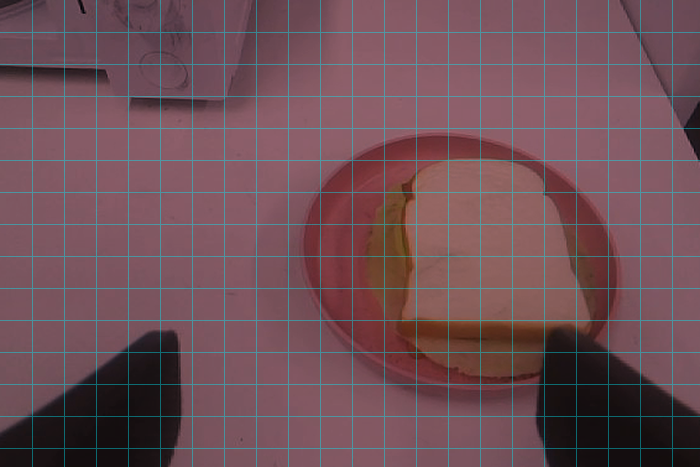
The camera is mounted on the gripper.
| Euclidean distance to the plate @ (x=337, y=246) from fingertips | 12.2 inches |
